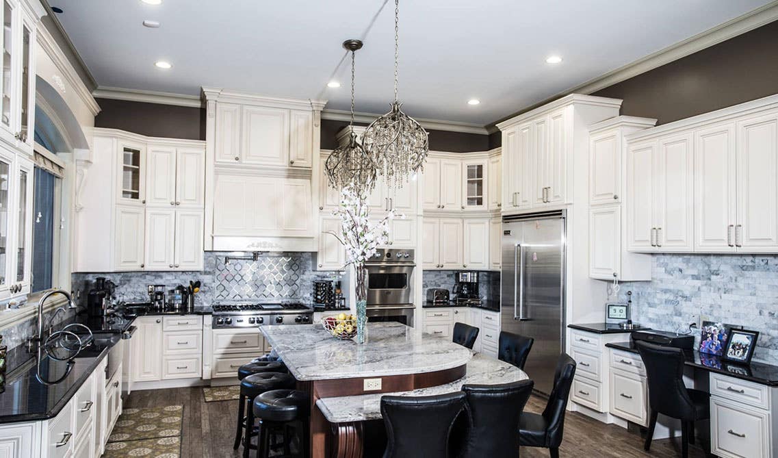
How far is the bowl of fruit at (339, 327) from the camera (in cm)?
405.1
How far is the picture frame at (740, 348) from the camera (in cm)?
405.5
